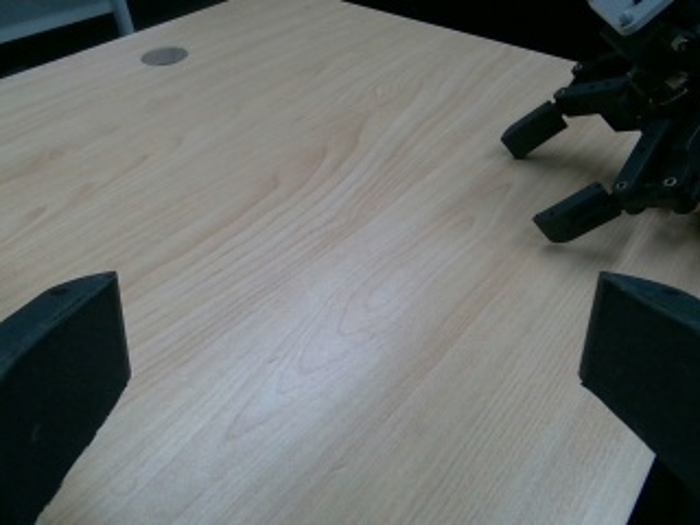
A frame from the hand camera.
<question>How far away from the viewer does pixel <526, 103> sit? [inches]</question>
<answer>about 16.8 in</answer>
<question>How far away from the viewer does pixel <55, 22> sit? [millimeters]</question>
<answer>about 1490 mm</answer>
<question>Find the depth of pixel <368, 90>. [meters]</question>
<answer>about 0.438 m</answer>
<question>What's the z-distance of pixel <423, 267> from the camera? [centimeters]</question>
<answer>about 28.2 cm</answer>
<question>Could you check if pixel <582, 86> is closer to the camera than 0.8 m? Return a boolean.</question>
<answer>true</answer>
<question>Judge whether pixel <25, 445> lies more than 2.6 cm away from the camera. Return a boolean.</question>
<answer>true</answer>
